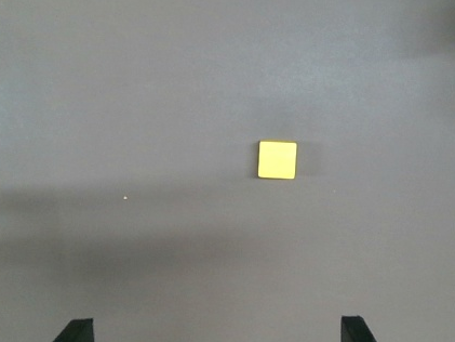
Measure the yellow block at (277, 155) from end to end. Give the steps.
Physical size ≈ 5.0 cm
Opposite edges: (276, 177), (278, 140)
Size in pixels = √((278 - 276)² + (177 - 140)²) = 37 px
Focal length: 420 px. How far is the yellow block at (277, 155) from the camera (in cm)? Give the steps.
Depth = focal length × physical size / size in pixels = 420 × 5.0 / 37 = 56.8 cm
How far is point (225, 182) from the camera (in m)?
0.624
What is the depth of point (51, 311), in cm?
65.9
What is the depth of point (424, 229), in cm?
62.2
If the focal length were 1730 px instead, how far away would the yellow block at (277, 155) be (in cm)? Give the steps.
Depth = focal length × physical size / size in pixels = 1730 × 5.0 / 37 = 233.8 cm
